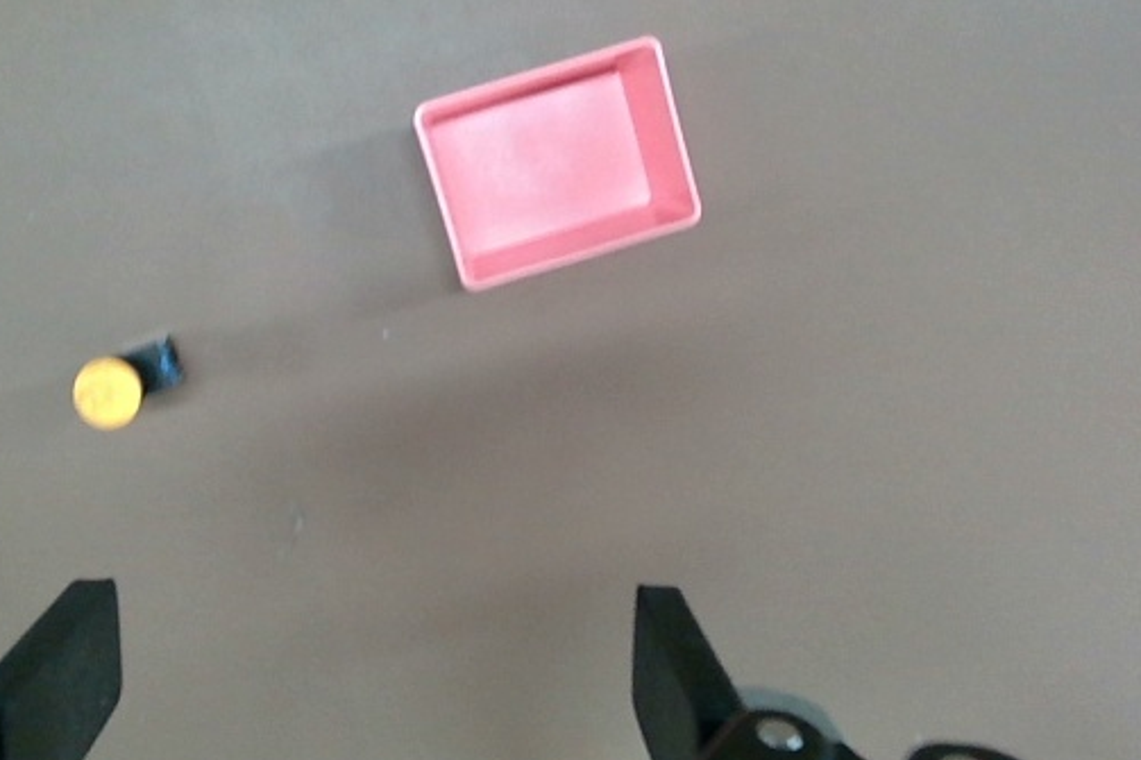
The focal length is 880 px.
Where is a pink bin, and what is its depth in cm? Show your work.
Location: (556, 162)
Edge pixels: (439, 199), (678, 129)
Size in pixels = sqrt((678 - 439)^2 + (199 - 129)^2) = 249 px
Actual size ≈ 15.3 cm
Depth = focal length * actual size / size in pixels = 880 * 15.3 / 249 = 54.1 cm
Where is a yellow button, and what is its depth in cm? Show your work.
Location: (107, 386)
Edge pixels: (107, 357), (107, 429)
Size in pixels = 429 - 357 = 72 px
Actual size ≈ 4.1 cm
Depth = focal length * actual size / size in pixels = 880 * 4.1 / 72 = 50.1 cm
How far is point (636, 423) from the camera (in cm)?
59.1
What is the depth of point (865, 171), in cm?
57.2
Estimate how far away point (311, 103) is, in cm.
55.1
